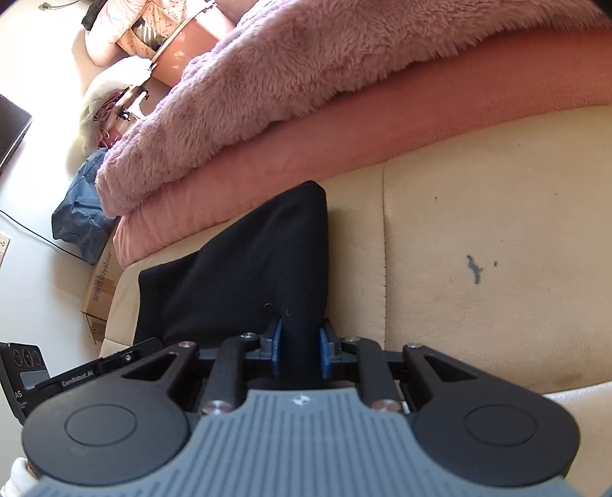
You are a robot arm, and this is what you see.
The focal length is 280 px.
Which is the more faraway one, the point at (454, 211) or the point at (309, 153)? Answer: The point at (309, 153).
